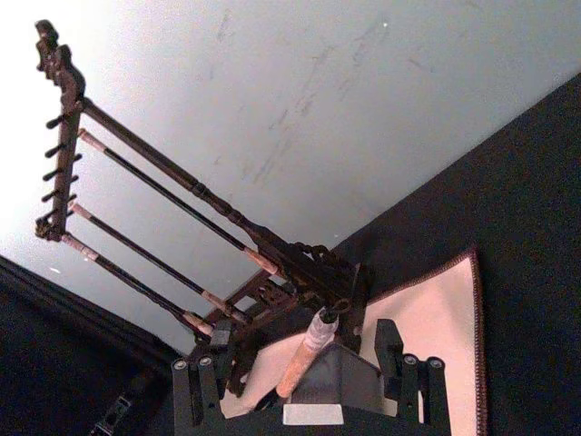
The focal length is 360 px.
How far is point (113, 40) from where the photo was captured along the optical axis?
440 mm

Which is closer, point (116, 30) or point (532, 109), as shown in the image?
point (532, 109)

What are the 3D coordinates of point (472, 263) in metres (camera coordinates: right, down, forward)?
(0.136, 0.034, 0.263)

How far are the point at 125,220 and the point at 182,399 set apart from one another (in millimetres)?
662

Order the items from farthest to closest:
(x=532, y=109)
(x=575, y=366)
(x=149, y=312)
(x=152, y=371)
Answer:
(x=152, y=371)
(x=149, y=312)
(x=532, y=109)
(x=575, y=366)

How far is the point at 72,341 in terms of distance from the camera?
1.044 m

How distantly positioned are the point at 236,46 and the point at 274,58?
46mm

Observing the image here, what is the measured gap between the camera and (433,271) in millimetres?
302

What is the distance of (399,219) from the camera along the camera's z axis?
422 millimetres

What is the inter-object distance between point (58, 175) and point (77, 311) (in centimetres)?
85.6

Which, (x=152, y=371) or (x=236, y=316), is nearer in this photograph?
(x=236, y=316)

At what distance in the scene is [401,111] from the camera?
383 mm

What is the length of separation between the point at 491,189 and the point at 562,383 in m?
0.176

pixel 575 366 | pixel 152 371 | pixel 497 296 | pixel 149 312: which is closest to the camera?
pixel 575 366

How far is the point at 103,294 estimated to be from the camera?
3.387 ft

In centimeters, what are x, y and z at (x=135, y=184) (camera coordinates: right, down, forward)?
(-26.8, -5.9, 62.7)

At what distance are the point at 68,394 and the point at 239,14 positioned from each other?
106.6 centimetres

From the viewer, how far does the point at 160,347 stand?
1.123 meters

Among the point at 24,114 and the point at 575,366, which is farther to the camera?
the point at 24,114

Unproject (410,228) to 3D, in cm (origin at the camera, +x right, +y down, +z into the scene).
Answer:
(13.3, 1.1, 38.8)

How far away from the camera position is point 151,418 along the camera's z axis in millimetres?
1033

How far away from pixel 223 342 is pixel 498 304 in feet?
0.598

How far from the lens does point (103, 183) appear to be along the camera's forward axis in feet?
2.145
